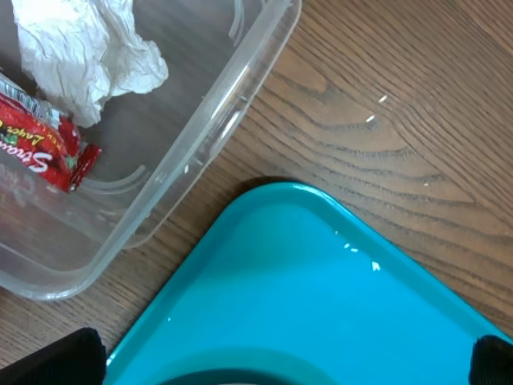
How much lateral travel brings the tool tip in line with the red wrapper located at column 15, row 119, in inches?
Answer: Left 5.3 inches.
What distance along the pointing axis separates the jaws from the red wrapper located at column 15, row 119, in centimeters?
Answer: 12.1 centimeters.
